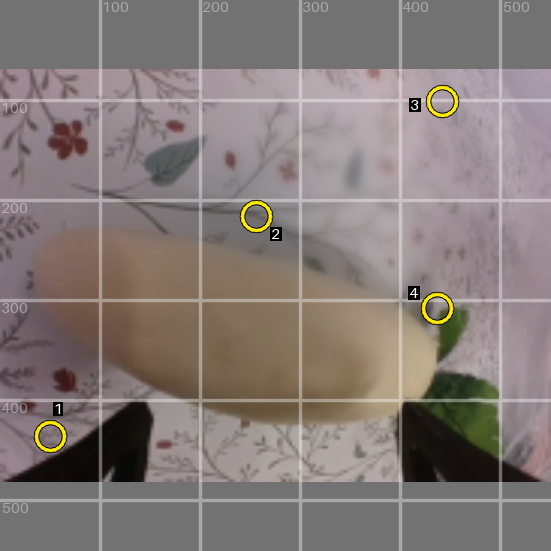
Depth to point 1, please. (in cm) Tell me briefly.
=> Roughly 9.7 centimetres.
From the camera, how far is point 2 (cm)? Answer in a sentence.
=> It's about 14.3 centimetres away.
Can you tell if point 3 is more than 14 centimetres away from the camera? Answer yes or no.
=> Yes.
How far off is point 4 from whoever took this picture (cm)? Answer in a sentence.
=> It's about 24.2 centimetres away.
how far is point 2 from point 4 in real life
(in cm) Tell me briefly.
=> Just about 19.9 centimetres.
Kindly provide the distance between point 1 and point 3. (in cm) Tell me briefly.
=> 40.2 centimetres or so.
